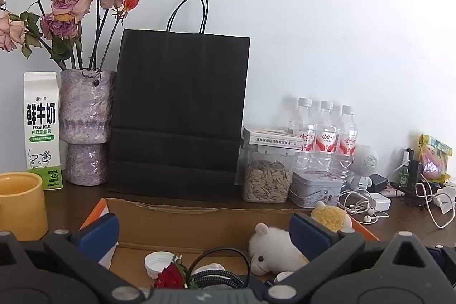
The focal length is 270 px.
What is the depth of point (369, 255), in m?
0.077
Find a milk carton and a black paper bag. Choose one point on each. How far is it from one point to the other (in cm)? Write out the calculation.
Milk carton: pixel (41, 133), depth ≈ 43.7 cm
Black paper bag: pixel (178, 114), depth ≈ 50.1 cm
Offset in the image plane ≈ 26.0 cm
Depth offset = 50.1 - 43.7 = 6.4 cm
Distance = √(offset in the image plane² + depth offset²) = √(26.0² + 6.4²) = 26.8 cm
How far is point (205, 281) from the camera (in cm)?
22.6
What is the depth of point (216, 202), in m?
0.529
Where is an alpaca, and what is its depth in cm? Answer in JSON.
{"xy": [274, 249], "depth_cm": 29.1}
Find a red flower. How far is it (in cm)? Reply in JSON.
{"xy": [170, 275], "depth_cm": 18.5}
